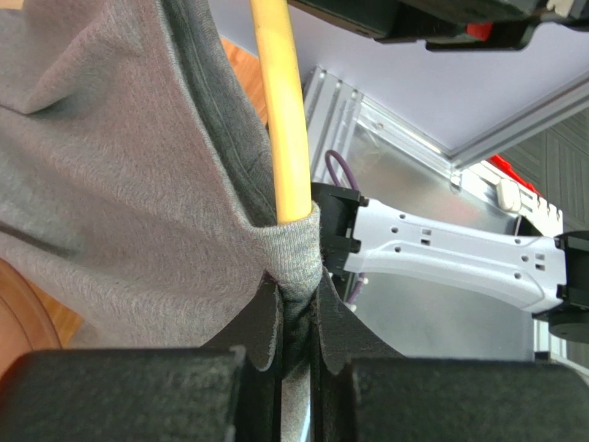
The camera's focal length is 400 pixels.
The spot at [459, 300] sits 23.7 inches from the camera.
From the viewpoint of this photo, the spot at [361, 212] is 14.7 inches away.
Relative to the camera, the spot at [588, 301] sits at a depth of 13.3 inches.
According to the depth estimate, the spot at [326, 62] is 24.0 inches from the camera.
